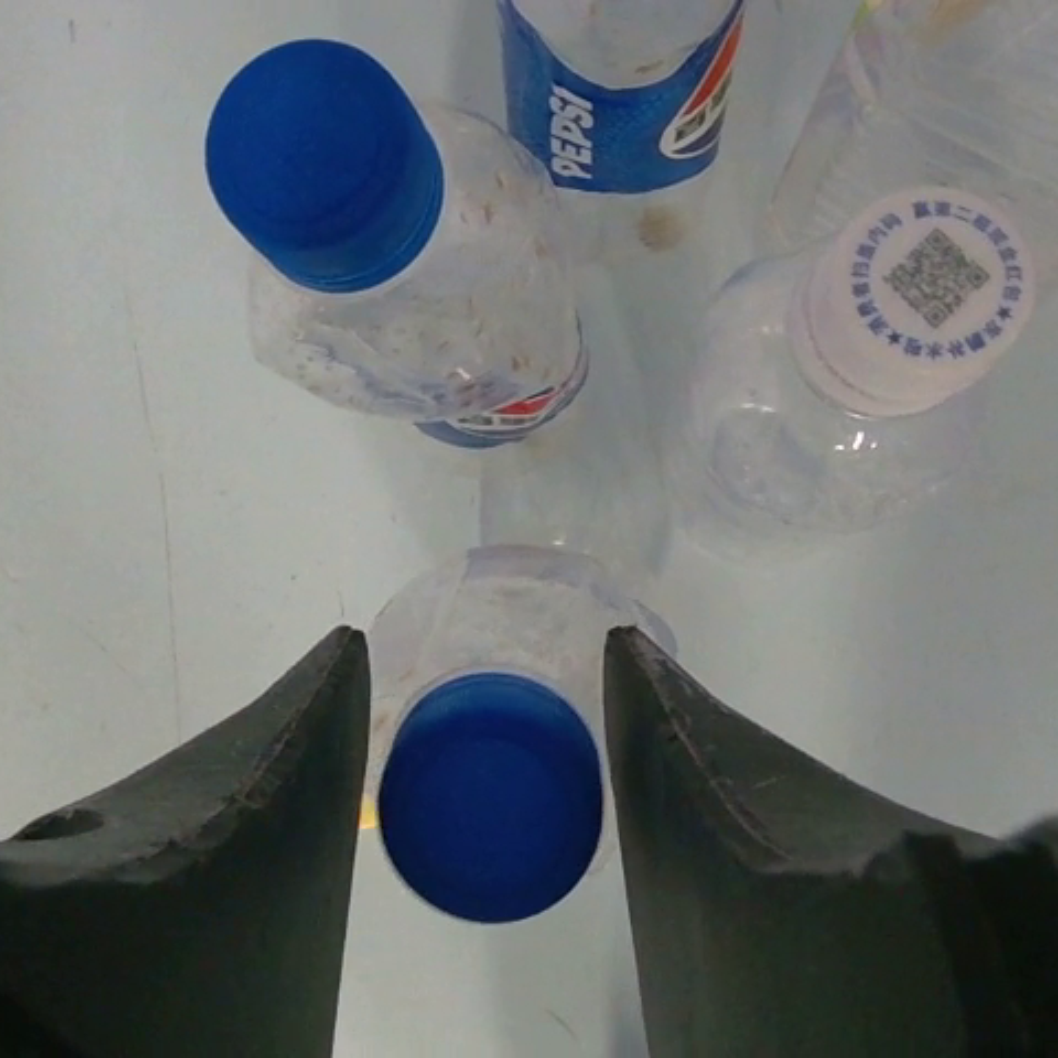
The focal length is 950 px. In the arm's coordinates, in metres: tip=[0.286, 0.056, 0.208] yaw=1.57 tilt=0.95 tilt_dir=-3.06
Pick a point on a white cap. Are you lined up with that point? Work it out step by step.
White cap: at (913, 289)
Spot straight below the gripper: (483, 644)
Gap right in the picture ≈ 0.065 m
Gap up in the picture ≈ 0.051 m
Picture right, in the arm's axes = (cos(yaw), sin(yaw)) = (cos(1.57), sin(1.57)) = (0.001, 1.000)
Picture up, in the arm's axes = (-sin(yaw), cos(yaw)) = (-1.000, 0.001)
Move = gap right * picture right + gap up * picture up = 0.065 * (0.001, 1.000) + 0.051 * (-1.000, 0.001) = (-0.051, 0.065) m
New position = tip + move = (0.286, 0.056) + (-0.051, 0.065) = (0.235, 0.121) m
Distance to move = sqrt((-0.051)^2 + 0.065^2) = 0.083 m
Lined up (within 0.02 m)? 0.083 >= 0.02, so no
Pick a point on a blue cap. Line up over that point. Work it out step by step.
Blue cap: at (327, 166)
Spot straight below the gripper: (483, 644)
Gap right in the picture ≈ -0.015 m
Gap up in the picture ≈ 0.064 m
Picture right, in the arm's axes = (cos(yaw), sin(yaw)) = (cos(1.57), sin(1.57)) = (0.001, 1.000)
Picture up, in the arm's axes = (-sin(yaw), cos(yaw)) = (-1.000, 0.001)
Move = gap right * picture right + gap up * picture up = -0.015 * (0.001, 1.000) + 0.064 * (-1.000, 0.001) = (-0.064, -0.015) m
New position = tip + move = (0.286, 0.056) + (-0.064, -0.015) = (0.222, 0.041) m
Distance to move = sqrt((-0.064)^2 + (-0.015)^2) = 0.066 m
Lined up before moving (within 0.02 m)? 0.066 >= 0.02, so no
